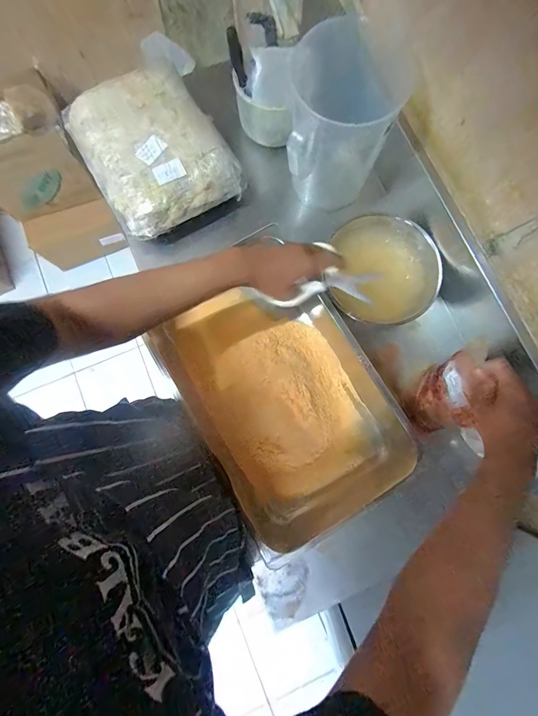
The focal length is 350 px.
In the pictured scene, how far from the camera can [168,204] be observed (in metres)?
0.685

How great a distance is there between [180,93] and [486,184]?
61.9 centimetres

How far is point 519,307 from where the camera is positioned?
569 millimetres

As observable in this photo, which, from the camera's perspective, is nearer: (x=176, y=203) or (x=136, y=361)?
(x=176, y=203)

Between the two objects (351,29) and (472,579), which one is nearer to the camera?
(472,579)

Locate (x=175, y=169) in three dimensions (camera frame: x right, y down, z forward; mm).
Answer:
(-188, -381, 679)

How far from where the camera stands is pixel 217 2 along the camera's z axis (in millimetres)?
1111

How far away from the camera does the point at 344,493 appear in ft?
2.221

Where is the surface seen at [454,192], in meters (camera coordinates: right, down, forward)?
(0.328, -0.292, 0.589)

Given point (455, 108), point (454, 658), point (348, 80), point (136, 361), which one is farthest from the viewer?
point (136, 361)

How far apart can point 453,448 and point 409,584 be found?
0.352 m

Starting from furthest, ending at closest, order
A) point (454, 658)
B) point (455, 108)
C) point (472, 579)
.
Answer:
point (455, 108)
point (472, 579)
point (454, 658)

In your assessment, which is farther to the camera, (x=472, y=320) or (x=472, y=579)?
(x=472, y=320)

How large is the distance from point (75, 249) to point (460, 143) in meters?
1.604

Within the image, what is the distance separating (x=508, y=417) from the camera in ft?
1.444

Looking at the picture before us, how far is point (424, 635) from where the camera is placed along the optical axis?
34.2cm

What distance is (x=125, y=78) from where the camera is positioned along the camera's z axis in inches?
27.66

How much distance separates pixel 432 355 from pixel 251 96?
0.632m

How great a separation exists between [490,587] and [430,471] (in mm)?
317

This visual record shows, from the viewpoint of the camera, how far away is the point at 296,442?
65.8 cm

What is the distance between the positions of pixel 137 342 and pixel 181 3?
124.8 centimetres

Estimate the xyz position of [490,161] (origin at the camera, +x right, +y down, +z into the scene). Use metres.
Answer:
(0.360, -0.319, 0.539)

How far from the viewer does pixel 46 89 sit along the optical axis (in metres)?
1.137
